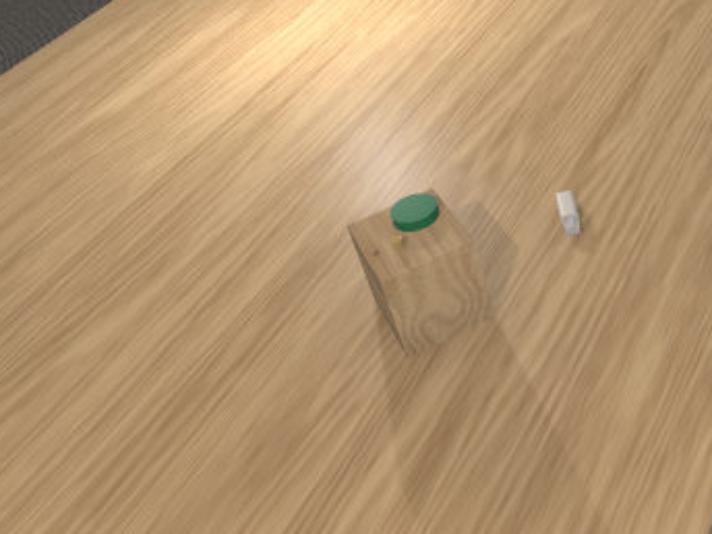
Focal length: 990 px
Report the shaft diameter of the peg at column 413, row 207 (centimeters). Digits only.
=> 3.7
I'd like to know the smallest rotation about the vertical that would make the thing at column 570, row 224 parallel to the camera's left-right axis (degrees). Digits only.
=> 88
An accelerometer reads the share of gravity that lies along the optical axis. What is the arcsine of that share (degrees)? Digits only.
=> 36
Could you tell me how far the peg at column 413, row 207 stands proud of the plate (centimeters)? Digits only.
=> 0.9
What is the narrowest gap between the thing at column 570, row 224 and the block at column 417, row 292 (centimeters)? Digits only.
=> 8.8
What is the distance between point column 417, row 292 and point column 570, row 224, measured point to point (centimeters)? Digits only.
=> 15.9
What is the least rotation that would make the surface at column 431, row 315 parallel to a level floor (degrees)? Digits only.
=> 90
